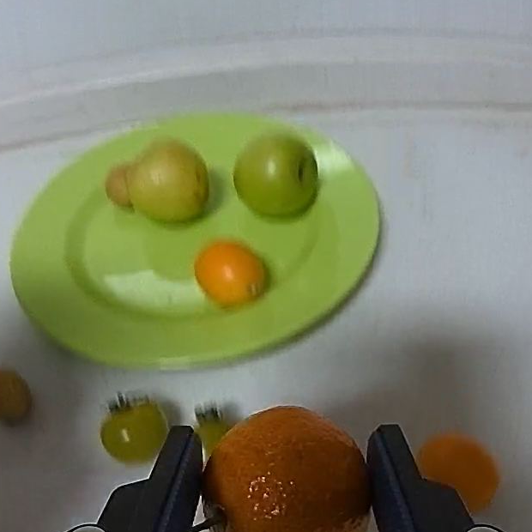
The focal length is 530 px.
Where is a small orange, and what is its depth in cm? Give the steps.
Location: (231, 274)
Opposite edges: (205, 248), (254, 298)
Apparent span = sqrt((254 - 205)^2 + (298 - 248)^2) = 70 px
Physical span ≈ 3.5 cm
Depth = focal length * physical span / apparent span = 530 * 3.5 / 70 = 26.5 cm
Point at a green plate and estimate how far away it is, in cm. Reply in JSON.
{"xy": [102, 277], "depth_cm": 29.1}
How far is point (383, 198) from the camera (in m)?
0.34
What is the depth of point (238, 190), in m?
0.31
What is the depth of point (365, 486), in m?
0.11
